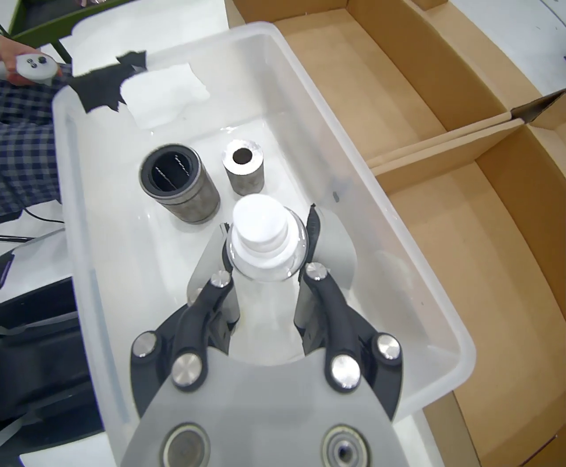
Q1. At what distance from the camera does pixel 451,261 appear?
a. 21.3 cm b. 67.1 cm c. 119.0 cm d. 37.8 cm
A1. a.

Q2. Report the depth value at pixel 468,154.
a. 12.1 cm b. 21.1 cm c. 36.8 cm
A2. b.

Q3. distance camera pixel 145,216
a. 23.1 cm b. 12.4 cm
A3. a.

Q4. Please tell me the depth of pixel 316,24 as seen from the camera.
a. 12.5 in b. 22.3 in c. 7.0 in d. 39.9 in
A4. a.

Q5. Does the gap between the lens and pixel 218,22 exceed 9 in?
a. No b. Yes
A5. b.

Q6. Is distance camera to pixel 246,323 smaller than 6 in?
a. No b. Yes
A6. a.

